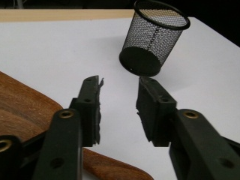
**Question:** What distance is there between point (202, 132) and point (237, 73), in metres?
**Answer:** About 0.408m.

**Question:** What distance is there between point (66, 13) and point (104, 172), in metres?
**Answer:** About 0.410m.

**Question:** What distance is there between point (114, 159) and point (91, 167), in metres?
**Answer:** About 0.024m.

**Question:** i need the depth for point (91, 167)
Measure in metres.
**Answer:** About 0.151m.

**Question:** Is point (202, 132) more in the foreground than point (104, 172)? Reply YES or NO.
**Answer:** YES.

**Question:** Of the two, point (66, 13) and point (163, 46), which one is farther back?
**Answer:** Point (66, 13).

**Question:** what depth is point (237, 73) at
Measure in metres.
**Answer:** About 0.392m.

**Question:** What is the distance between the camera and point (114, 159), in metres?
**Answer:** About 0.164m.

